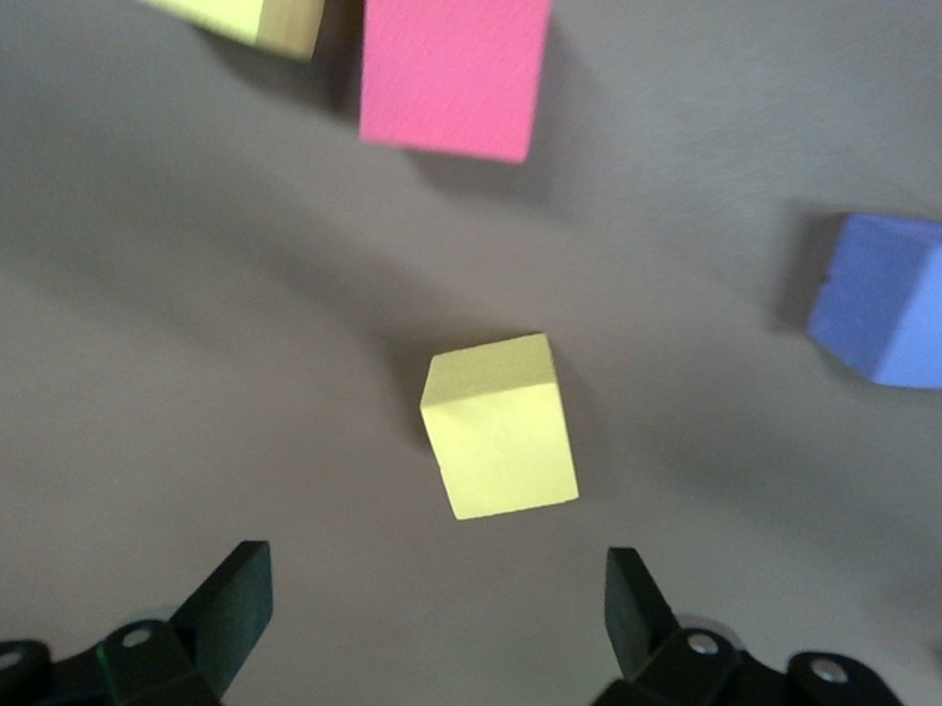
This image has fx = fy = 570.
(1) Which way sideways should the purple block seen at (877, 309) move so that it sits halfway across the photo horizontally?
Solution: Left
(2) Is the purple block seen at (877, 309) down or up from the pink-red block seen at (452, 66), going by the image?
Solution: Down
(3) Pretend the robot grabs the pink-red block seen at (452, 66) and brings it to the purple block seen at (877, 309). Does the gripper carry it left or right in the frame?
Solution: Right
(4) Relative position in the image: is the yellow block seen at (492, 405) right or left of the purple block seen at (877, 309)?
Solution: Left
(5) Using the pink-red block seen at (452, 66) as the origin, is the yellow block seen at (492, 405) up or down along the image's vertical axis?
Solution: Down
